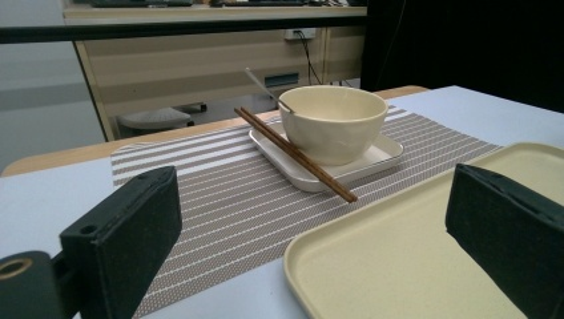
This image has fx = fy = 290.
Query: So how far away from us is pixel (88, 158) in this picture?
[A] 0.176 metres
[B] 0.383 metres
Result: B
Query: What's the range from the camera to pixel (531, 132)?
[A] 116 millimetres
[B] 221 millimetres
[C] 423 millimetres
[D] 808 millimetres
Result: C
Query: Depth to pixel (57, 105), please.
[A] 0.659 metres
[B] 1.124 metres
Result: B
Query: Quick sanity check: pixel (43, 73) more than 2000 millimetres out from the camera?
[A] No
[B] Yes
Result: A
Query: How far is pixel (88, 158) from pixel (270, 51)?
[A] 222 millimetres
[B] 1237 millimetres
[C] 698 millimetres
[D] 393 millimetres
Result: B
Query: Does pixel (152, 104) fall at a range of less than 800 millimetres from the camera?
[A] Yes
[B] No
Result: B
